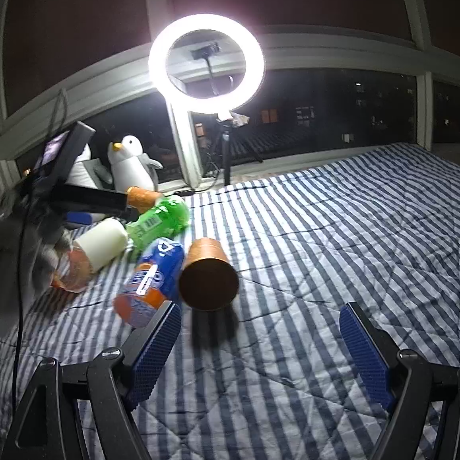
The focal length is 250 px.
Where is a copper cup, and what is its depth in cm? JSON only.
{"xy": [208, 281], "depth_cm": 28.2}
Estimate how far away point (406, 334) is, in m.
0.21
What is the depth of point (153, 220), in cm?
42.2
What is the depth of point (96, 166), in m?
0.56
